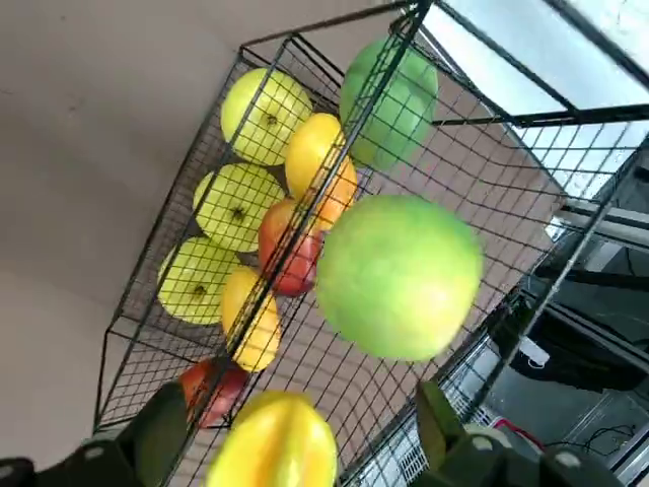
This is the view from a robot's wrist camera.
side-to-side offset of the larger green round fruit @ x=394, y=273 from fingertips
(1) right by 4.4cm (2) left by 4.4cm
Answer:
1
Please tell me the depth of the larger green round fruit @ x=394, y=273 as seen from the camera.
(1) 11.8cm (2) 33.9cm (3) 7.0cm (4) 20.0cm
Answer:
4
I'm the arm. In my wrist camera, how far is the larger green round fruit @ x=394, y=273 above or below where I'm pointing?
(1) up by 3.5cm (2) down by 3.5cm
Answer:
1
